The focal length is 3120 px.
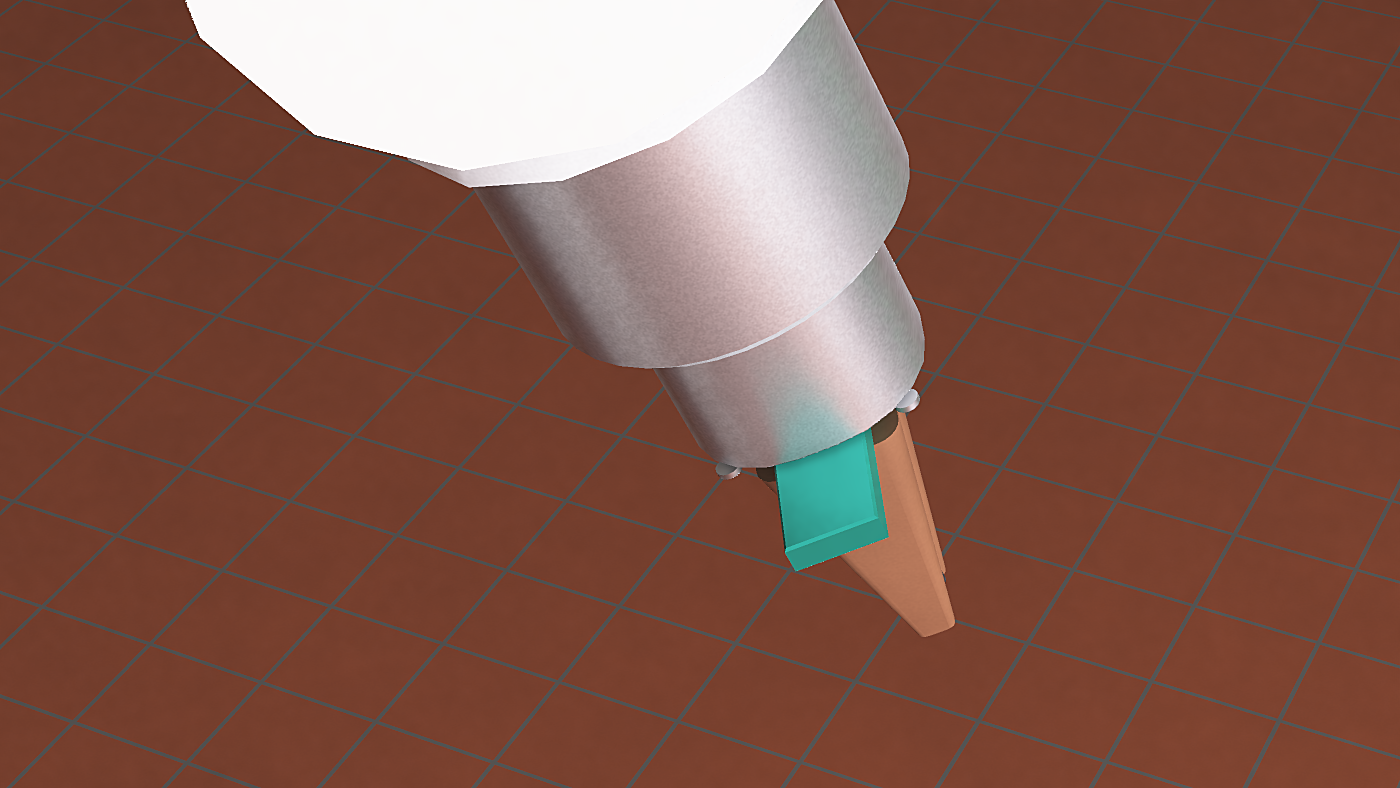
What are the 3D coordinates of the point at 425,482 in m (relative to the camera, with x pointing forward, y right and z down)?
(1.246, -0.110, 0.035)

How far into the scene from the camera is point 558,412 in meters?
1.286

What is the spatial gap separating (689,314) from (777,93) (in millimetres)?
42

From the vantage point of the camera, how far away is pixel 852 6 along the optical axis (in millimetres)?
1571

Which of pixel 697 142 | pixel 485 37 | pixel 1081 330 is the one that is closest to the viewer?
pixel 485 37

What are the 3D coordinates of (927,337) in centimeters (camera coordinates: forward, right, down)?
(133.2, 9.7, -2.4)

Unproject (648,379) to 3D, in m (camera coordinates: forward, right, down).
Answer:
(1.305, -0.022, -0.006)

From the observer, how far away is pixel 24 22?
1552 mm

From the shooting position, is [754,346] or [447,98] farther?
[754,346]

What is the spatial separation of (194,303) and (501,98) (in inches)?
35.50

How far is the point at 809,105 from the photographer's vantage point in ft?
1.703

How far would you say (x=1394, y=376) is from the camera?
4.300ft

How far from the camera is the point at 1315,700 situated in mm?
1143

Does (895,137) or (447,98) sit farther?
(895,137)

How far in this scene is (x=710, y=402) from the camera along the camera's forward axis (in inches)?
22.03

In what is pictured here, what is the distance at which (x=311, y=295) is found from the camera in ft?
4.446

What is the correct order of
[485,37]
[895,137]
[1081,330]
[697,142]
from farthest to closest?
[1081,330] > [895,137] > [697,142] > [485,37]

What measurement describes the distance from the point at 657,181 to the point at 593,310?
34mm

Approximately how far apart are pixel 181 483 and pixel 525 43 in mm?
807

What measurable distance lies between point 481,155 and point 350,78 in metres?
0.026

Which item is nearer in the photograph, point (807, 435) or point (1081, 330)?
point (807, 435)

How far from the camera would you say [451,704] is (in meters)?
1.138

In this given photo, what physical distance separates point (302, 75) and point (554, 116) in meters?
0.040
